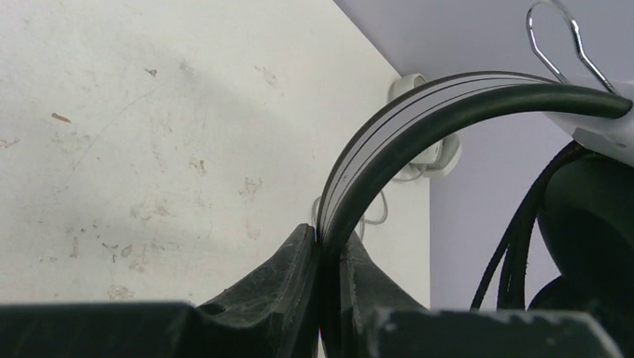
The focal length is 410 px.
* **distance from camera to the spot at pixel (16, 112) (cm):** 29
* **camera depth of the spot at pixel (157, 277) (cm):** 35
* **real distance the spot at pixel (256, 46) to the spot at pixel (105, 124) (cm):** 22
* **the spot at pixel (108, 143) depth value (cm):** 34
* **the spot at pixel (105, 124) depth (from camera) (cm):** 34
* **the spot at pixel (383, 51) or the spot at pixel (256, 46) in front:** spot at pixel (256, 46)
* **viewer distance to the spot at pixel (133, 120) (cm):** 36
